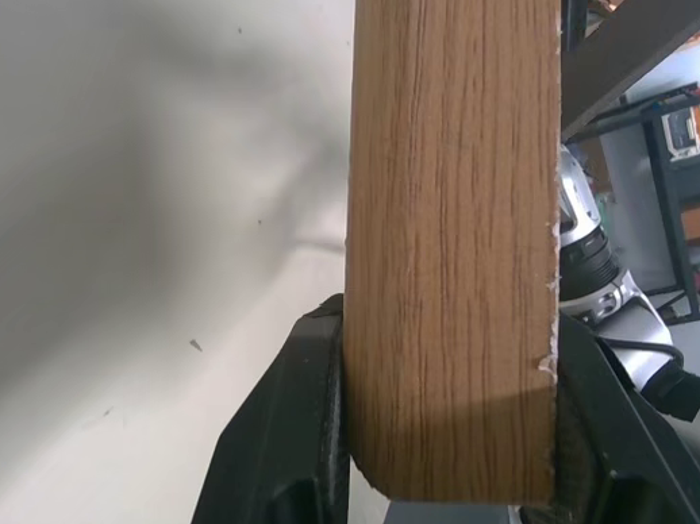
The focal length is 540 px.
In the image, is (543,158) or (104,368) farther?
(104,368)

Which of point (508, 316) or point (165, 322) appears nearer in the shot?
point (508, 316)

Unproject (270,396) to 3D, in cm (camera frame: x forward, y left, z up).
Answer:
(6.8, 1.0, -1.7)

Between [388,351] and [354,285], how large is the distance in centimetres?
1.1

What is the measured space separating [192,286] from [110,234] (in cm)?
3.7

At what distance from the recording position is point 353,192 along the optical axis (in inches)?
3.10

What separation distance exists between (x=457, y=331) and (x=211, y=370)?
15.1 centimetres

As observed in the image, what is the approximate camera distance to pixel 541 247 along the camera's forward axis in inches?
2.70

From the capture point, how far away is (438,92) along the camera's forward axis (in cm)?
7.2

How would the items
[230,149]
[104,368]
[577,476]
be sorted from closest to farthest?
[577,476] → [104,368] → [230,149]

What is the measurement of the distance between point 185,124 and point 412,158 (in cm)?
16.9

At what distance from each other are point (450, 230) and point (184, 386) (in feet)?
0.48

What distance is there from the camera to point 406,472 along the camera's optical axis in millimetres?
69

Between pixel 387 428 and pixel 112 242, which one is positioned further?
pixel 112 242

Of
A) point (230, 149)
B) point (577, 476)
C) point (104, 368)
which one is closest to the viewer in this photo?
point (577, 476)

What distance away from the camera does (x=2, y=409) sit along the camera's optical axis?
0.14m

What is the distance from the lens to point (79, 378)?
15.6 centimetres

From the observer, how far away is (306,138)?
30.5 cm

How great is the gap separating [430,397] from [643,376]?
327 mm

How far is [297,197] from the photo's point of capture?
28.3cm

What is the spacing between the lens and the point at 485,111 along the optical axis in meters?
0.07

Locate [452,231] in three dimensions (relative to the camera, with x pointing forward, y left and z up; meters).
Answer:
(0.070, -0.013, 0.004)

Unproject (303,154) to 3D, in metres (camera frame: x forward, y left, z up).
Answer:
(0.298, 0.026, 0.059)
